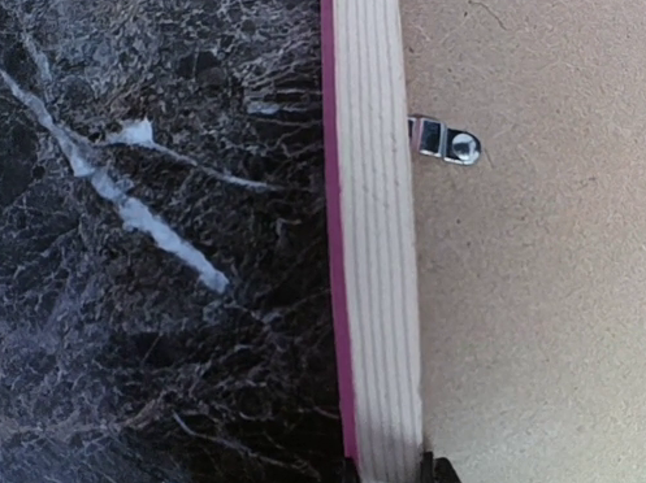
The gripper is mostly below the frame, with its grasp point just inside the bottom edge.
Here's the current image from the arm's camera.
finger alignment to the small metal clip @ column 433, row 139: Right: 0.4 in; up: 2.7 in
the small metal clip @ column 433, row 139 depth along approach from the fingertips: 1.6 in
